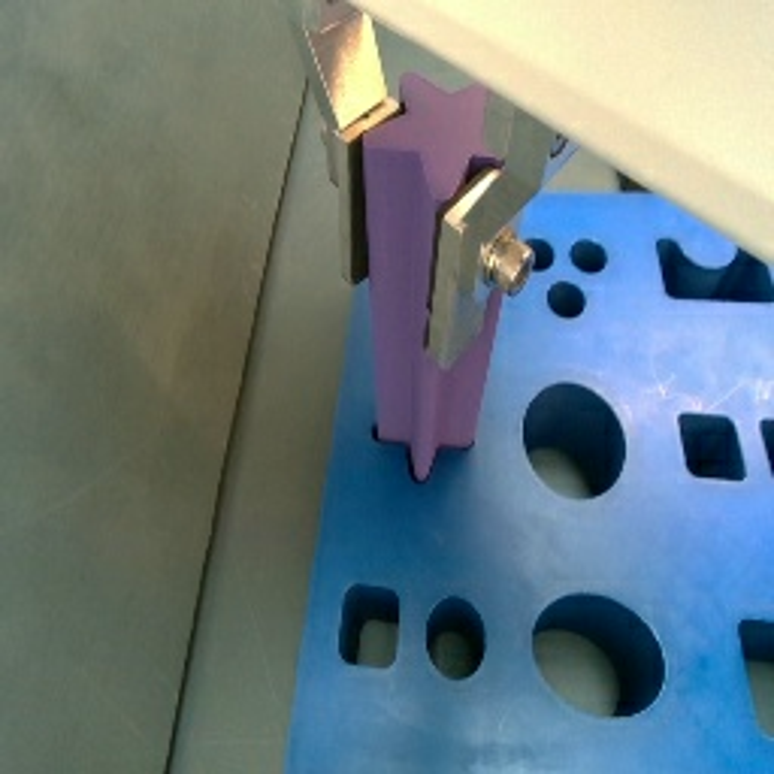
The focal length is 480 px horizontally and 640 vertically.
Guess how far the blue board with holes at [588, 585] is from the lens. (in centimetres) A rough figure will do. 18
